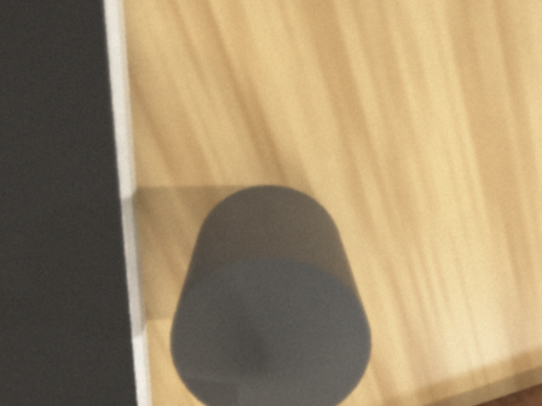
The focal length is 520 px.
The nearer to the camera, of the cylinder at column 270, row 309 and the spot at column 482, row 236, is the cylinder at column 270, row 309.
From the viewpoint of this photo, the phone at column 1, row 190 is 0.113 meters away.
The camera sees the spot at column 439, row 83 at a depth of 0.115 meters.
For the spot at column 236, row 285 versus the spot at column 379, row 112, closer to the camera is the spot at column 236, row 285.
